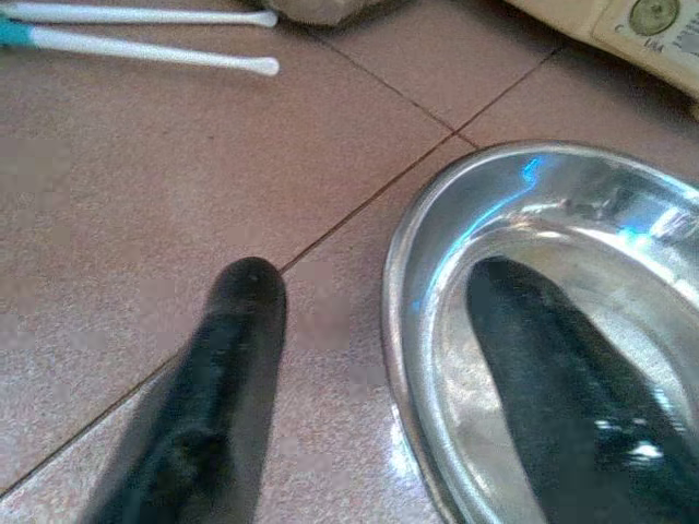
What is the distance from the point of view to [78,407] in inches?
4.60

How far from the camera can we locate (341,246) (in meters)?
0.16

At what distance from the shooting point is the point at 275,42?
0.22 meters

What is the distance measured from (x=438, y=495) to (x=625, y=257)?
0.14 m

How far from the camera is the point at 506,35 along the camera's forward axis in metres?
0.26

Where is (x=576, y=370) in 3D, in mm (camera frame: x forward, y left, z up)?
(65, -33, -16)

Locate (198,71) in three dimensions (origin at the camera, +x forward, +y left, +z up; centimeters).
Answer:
(19.4, 6.9, 8.5)

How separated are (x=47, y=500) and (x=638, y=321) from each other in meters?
0.20

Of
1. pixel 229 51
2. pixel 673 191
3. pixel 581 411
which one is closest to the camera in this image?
pixel 581 411

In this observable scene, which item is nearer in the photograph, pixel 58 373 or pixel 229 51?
pixel 58 373

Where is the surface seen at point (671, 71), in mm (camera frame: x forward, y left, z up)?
(218, -161, 96)

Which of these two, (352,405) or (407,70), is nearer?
(352,405)

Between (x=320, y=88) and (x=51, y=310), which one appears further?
(x=320, y=88)

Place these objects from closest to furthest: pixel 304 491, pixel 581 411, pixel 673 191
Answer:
1. pixel 581 411
2. pixel 304 491
3. pixel 673 191

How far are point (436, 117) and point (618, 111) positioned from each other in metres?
0.11

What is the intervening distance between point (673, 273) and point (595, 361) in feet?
0.47

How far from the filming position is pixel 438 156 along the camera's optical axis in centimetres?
19.8

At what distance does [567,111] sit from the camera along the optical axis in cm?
23.5

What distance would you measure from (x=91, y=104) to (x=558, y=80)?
23.9 centimetres

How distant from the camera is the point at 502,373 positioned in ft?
0.27

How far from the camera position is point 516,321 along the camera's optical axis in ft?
0.26

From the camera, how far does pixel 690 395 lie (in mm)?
157

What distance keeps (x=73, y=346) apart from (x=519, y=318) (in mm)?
120
